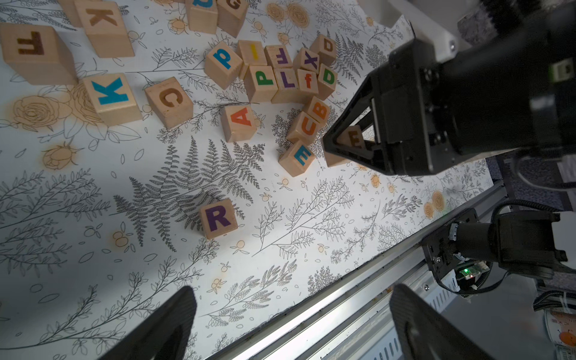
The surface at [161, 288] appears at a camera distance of 7.4 in.
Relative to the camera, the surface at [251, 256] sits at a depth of 9.0 in.
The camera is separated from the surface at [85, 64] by 7.5 in.
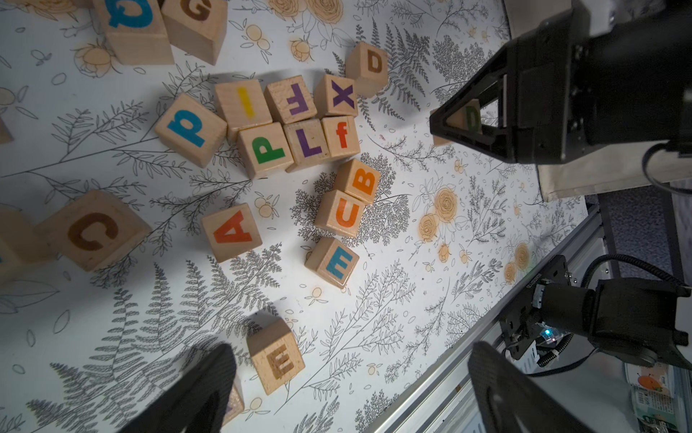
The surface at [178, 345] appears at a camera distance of 6.6 in.
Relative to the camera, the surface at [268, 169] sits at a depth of 6.8 in.
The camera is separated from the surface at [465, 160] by 12.6 in.
